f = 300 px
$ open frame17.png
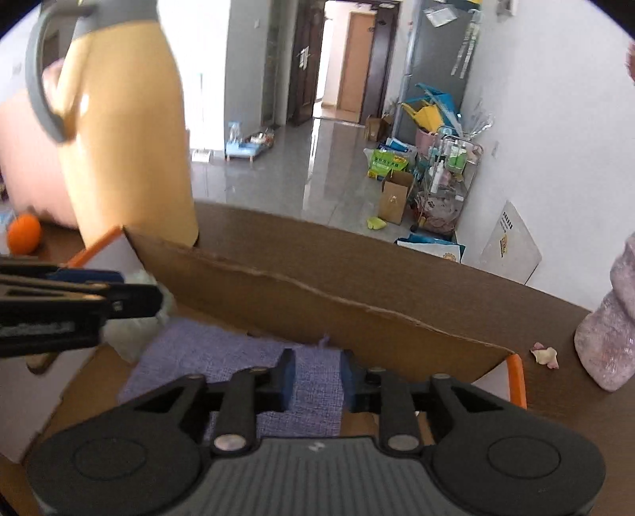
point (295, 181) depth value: 91.0 inches.
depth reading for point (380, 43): 119.4 inches.
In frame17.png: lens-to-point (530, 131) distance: 33.9 inches.
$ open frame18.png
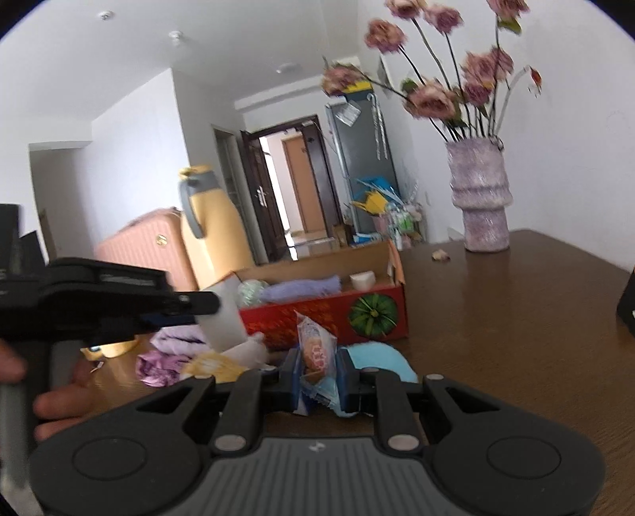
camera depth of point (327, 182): 184.8 inches.
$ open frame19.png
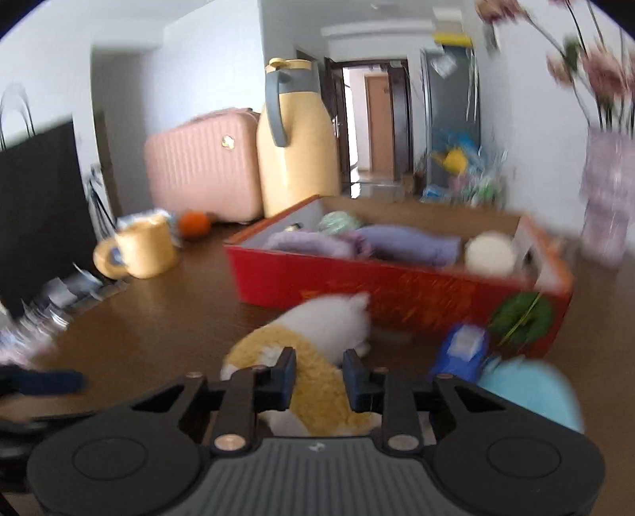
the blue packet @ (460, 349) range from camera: 6.4 inches.
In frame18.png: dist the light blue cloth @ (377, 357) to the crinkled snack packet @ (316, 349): 4.8 inches.
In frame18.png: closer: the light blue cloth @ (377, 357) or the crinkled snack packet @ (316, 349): The crinkled snack packet.
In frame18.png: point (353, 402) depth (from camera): 4.0 inches.
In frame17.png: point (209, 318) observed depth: 9.6 inches.
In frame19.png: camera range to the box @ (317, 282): 10.5 inches.
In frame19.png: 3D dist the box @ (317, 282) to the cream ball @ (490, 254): 7.8 inches.
